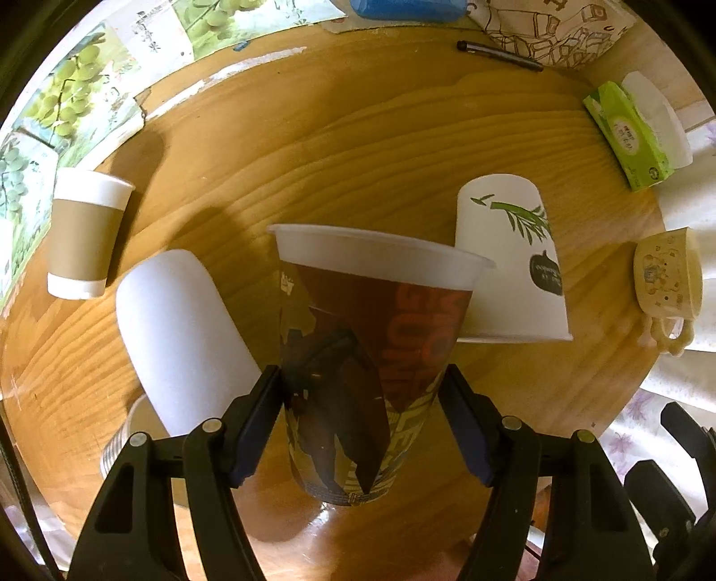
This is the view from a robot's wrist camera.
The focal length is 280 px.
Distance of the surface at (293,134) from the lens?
Somewhere near 161mm.
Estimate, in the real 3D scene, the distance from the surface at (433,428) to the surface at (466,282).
About 124mm, straight-line.
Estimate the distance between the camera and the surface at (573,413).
Depth: 173mm.
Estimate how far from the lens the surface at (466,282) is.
Around 80mm.
